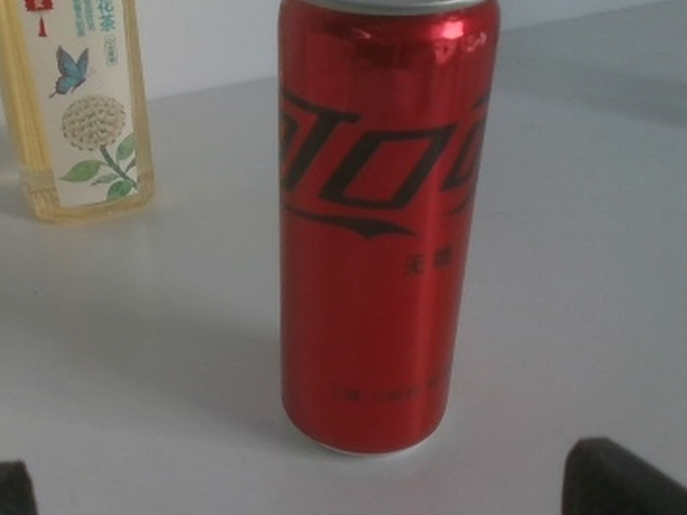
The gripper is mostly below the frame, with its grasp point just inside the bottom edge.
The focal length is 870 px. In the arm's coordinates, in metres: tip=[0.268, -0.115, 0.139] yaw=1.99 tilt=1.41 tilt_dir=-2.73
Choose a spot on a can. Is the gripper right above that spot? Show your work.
Can: pixel (386, 205)
Going straight down, the gripper lands: below the image
Error right in the image: about 0.026 m
Error up in the image: about 0.120 m
Image right, in the arm's axes = (cos(yaw), sin(yaw)) = (cos(1.99), sin(1.99)) = (-0.407, 0.913)
Image up, in the arm's axes = (-sin(yaw), cos(yaw)) = (-0.913, -0.407)
Move = error right * image right + error up * image up = 0.026 * (-0.407, 0.913) + 0.120 * (-0.913, -0.407) = (-0.120, -0.025) m
Target = tip + move = (0.268, -0.115) + (-0.120, -0.025) = (0.148, -0.140) m
Length of the move = sqrt((-0.120)^2 + (-0.025)^2) = 0.123 m
Lined up (within 0.02 m)? 0.123 >= 0.02, so no
